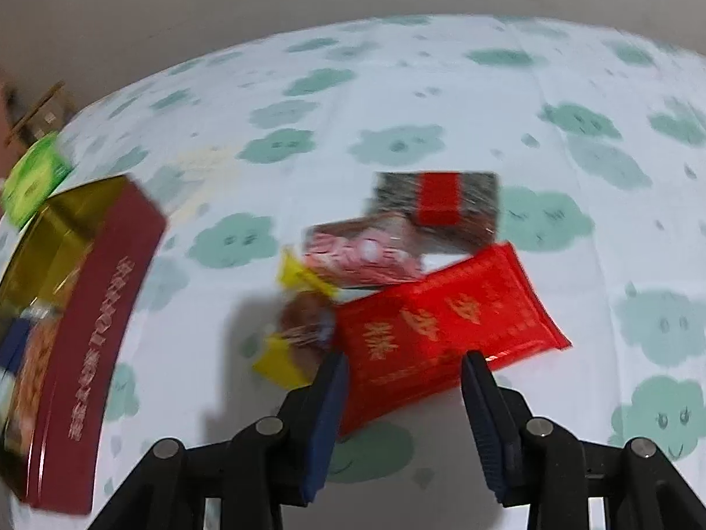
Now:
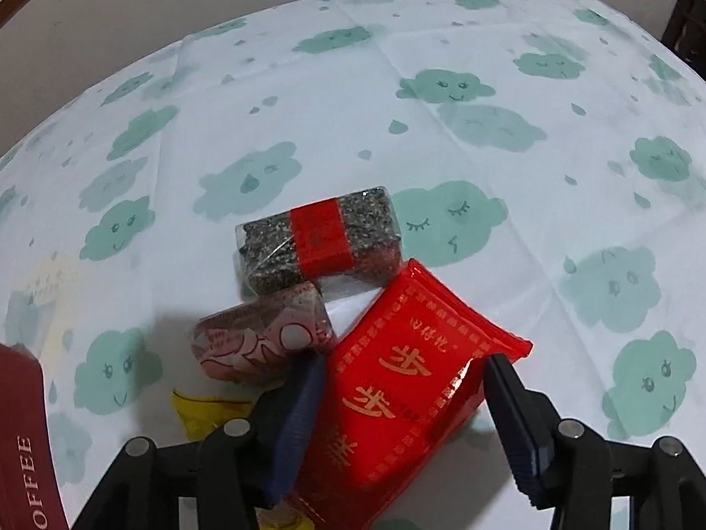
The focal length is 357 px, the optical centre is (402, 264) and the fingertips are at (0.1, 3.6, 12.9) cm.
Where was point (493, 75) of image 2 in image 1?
[625, 123]
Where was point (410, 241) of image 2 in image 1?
[508, 225]
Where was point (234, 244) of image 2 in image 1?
[371, 182]
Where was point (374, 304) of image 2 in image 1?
[460, 257]
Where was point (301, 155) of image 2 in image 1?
[446, 138]
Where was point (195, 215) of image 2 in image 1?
[347, 155]
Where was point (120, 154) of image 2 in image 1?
[297, 93]
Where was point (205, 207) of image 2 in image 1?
[357, 151]
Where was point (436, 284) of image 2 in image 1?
[516, 263]
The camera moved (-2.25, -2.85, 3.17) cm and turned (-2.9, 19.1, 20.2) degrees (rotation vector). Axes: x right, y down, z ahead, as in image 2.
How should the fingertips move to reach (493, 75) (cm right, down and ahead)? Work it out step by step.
In image 1: (625, 123)
Lens distortion: too large to triangulate
Estimated depth ≈ 23.6 cm
Right of the camera ≈ 6.9 cm
Down from the camera ≈ -14.2 cm
Offset = (right, down, depth) - fingertips = (6.9, -14.2, 23.6) - (0.1, 3.6, 12.9) = (6.8, -17.8, 10.7) cm
Would closing now pinch that exact spot? no
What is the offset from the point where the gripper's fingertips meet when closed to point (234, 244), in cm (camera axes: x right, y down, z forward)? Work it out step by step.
In image 1: (371, 182)
Lens distortion: small
Without the rotation = (371, 182) rotated by (2.9, -19.1, -20.2) degrees = (209, 194)
Parallax in y = 194 - 244 = -50 px
Pixels from centre = 194 - 264 = -70 px
Depth = (focal length × move down - pixels from centre × move ahead) / parallax = (357 × (-2.85) - (-70) × 3.17) / (-50) = (-1017.45 - (-221.9)) / (-50) = -795.55 / (-50) = 15.9 cm
Right of the camera ≈ -8.1 cm
Down from the camera ≈ -1.0 cm
Offset = (right, down, depth) - fingertips = (-8.1, -1.0, 15.9) - (0.1, 3.6, 12.9) = (-8.2, -4.6, 3.0) cm
Would closing now pinch that exact spot? no
